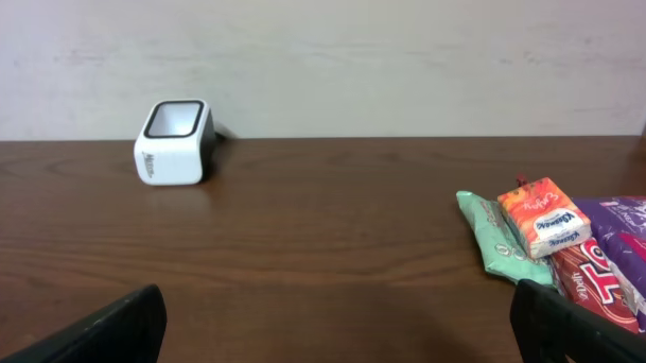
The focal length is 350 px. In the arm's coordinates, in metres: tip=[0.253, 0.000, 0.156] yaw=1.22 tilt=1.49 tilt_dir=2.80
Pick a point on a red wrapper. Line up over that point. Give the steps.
Red wrapper: at (587, 282)
Going straight down, the gripper lands: below the picture
Error right in the picture ~ 0.203 m
Error up in the picture ~ 0.144 m
Picture right, in the arm's axes = (cos(yaw), sin(yaw)) = (cos(1.22), sin(1.22)) = (0.344, 0.939)
Picture up, in the arm's axes = (-sin(yaw), cos(yaw)) = (-0.939, 0.344)
Move = error right * picture right + error up * picture up = 0.203 * (0.344, 0.939) + 0.144 * (-0.939, 0.344) = (-0.065, 0.240) m
Target = tip + move = (0.253, 0.000) + (-0.065, 0.240) = (0.188, 0.240) m
Length of the move = sqrt((-0.065)**2 + 0.240**2) = 0.249 m
Lined up before the move (within 0.02 m)? 0.249 >= 0.02, so no
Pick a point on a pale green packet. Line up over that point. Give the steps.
Pale green packet: at (507, 261)
Going straight down, the gripper lands: below the picture
Error right in the picture ~ 0.152 m
Error up in the picture ~ 0.175 m
Picture right, in the arm's axes = (cos(yaw), sin(yaw)) = (cos(1.22), sin(1.22)) = (0.344, 0.939)
Picture up, in the arm's axes = (-sin(yaw), cos(yaw)) = (-0.939, 0.344)
Move = error right * picture right + error up * picture up = 0.152 * (0.344, 0.939) + 0.175 * (-0.939, 0.344) = (-0.112, 0.203) m
Target = tip + move = (0.253, 0.000) + (-0.112, 0.203) = (0.141, 0.203) m
Length of the move = sqrt((-0.112)**2 + 0.203**2) = 0.232 m
Lined up before the move (within 0.02 m)? 0.232 >= 0.02, so no
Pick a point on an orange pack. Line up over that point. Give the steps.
Orange pack: at (552, 224)
Going straight down, the gripper lands: below the picture
Error right in the picture ~ 0.190 m
Error up in the picture ~ 0.187 m
Picture right, in the arm's axes = (cos(yaw), sin(yaw)) = (cos(1.22), sin(1.22)) = (0.344, 0.939)
Picture up, in the arm's axes = (-sin(yaw), cos(yaw)) = (-0.939, 0.344)
Move = error right * picture right + error up * picture up = 0.190 * (0.344, 0.939) + 0.187 * (-0.939, 0.344) = (-0.110, 0.243) m
Target = tip + move = (0.253, 0.000) + (-0.110, 0.243) = (0.143, 0.243) m
Length of the move = sqrt((-0.110)**2 + 0.243**2) = 0.267 m
Lined up before the move (within 0.02 m)? 0.267 >= 0.02, so no
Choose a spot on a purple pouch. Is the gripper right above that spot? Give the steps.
Purple pouch: at (631, 221)
Going straight down, the gripper lands: below the picture
Error right in the picture ~ 0.268 m
Error up in the picture ~ 0.195 m
Picture right, in the arm's axes = (cos(yaw), sin(yaw)) = (cos(1.22), sin(1.22)) = (0.344, 0.939)
Picture up, in the arm's axes = (-sin(yaw), cos(yaw)) = (-0.939, 0.344)
Move = error right * picture right + error up * picture up = 0.268 * (0.344, 0.939) + 0.195 * (-0.939, 0.344) = (-0.091, 0.319) m
Target = tip + move = (0.253, 0.000) + (-0.091, 0.319) = (0.162, 0.319) m
Length of the move = sqrt((-0.091)**2 + 0.319**2) = 0.332 m
Lined up (within 0.02 m)? 0.332 >= 0.02, so no
